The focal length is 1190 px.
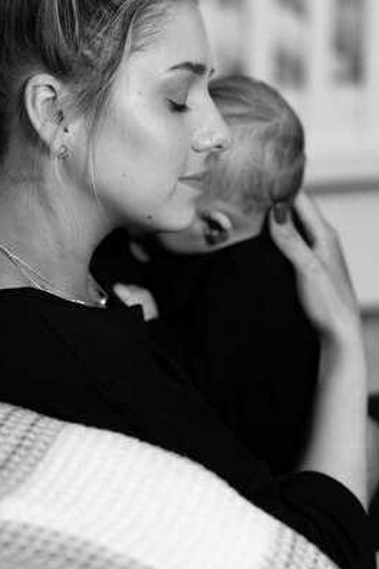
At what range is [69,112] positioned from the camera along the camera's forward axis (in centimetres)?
120

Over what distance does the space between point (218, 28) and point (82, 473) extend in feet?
6.36

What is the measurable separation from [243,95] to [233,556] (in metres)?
0.77

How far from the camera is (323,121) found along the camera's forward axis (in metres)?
2.59

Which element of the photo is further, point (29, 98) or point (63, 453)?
point (29, 98)

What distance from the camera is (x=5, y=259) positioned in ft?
4.02

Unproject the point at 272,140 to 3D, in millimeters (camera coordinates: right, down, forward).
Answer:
(107, -187, 1540)

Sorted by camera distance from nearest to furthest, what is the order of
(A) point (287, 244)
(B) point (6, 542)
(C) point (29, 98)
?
(B) point (6, 542) → (C) point (29, 98) → (A) point (287, 244)

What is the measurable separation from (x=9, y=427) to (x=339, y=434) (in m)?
0.45

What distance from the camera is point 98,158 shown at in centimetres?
123

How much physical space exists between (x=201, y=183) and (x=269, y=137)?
197 mm

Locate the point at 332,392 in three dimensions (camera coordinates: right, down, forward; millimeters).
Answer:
(162, 122, 1357)

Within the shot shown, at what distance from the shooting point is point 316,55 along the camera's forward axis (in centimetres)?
253

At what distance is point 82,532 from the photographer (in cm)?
89

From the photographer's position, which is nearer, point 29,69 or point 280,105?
point 29,69

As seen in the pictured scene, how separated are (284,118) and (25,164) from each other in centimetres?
44

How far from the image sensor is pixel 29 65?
47.3 inches

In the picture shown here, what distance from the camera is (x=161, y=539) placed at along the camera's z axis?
2.96 feet

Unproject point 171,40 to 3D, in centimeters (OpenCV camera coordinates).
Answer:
(-2, -25, 121)

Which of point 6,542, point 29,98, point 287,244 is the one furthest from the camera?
point 287,244

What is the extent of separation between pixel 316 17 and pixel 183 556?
5.96ft

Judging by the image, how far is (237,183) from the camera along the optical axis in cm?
152

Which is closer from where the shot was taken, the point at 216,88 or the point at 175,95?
the point at 175,95
